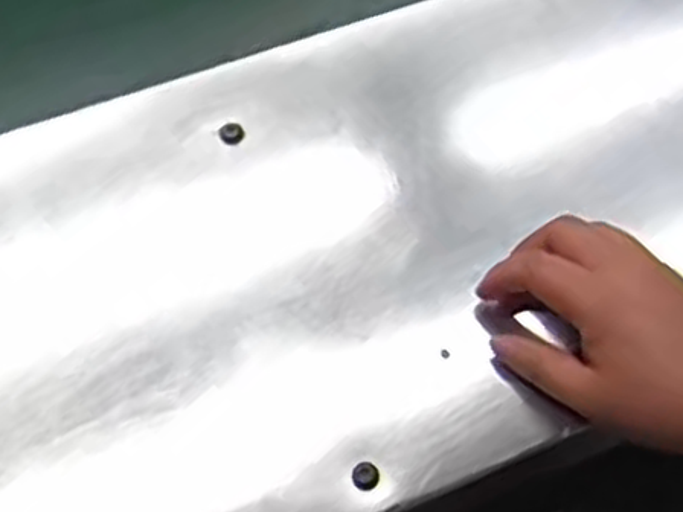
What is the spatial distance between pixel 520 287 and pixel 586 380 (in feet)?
0.175

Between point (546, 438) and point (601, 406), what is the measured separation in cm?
3.4

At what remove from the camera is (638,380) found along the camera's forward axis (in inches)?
17.15

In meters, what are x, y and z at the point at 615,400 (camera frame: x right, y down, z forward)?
(0.114, 0.060, 0.442)

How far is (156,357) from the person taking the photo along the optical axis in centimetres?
50.3

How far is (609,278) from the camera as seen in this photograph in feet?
1.479

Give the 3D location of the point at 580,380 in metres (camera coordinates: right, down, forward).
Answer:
(0.100, 0.052, 0.448)

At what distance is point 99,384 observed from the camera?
0.493m

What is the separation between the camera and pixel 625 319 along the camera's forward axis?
0.438 meters

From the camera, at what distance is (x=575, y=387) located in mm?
450

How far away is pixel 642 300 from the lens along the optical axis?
44.3 centimetres

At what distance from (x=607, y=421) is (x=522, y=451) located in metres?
0.041

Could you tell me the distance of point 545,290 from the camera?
1.522 feet

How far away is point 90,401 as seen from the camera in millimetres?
491

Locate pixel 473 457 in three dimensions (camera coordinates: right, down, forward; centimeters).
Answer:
(5.7, 8.7, 46.6)
